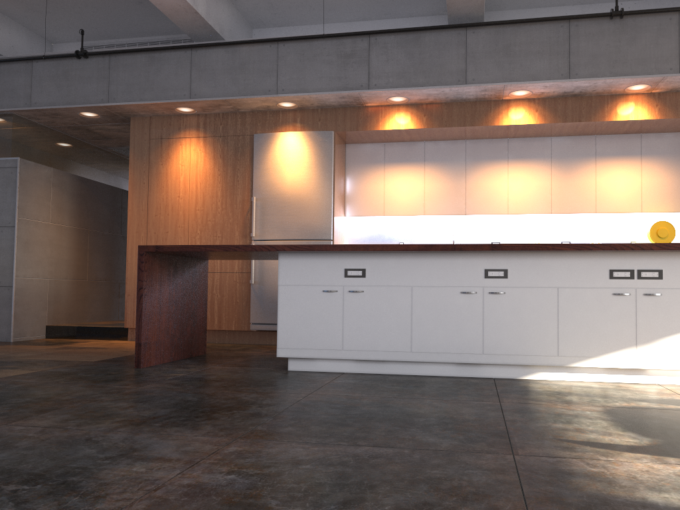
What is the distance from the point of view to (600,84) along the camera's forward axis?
231 inches

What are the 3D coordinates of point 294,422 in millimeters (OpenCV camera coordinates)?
(-327, 717, 2735)

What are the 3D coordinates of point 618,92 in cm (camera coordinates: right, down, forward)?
(263, -182, 610)

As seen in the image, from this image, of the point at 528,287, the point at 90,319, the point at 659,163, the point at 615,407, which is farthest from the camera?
the point at 90,319

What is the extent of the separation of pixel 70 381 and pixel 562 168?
5441 mm

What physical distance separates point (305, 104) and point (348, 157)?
2.98ft

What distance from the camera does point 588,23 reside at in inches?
227

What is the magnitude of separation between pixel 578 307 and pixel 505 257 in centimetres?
61

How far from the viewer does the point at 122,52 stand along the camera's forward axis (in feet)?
21.5

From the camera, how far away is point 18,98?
6.90 meters

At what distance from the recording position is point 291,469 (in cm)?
200

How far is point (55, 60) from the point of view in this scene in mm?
6828

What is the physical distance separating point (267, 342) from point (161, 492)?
5053mm

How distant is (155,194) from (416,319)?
13.7 feet

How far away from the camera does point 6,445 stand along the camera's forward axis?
227 centimetres

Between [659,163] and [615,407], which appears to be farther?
[659,163]

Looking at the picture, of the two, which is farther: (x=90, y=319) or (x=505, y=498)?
(x=90, y=319)

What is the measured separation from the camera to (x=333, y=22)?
7.31 m

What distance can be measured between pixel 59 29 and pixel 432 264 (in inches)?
249

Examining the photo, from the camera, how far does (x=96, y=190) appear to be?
828 centimetres

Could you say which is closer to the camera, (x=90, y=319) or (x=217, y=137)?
(x=217, y=137)

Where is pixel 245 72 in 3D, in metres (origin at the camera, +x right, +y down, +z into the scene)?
(-1.30, -2.12, 6.40)

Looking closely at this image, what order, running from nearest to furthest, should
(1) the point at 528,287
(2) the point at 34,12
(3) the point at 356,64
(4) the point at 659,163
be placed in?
(1) the point at 528,287 < (3) the point at 356,64 < (4) the point at 659,163 < (2) the point at 34,12
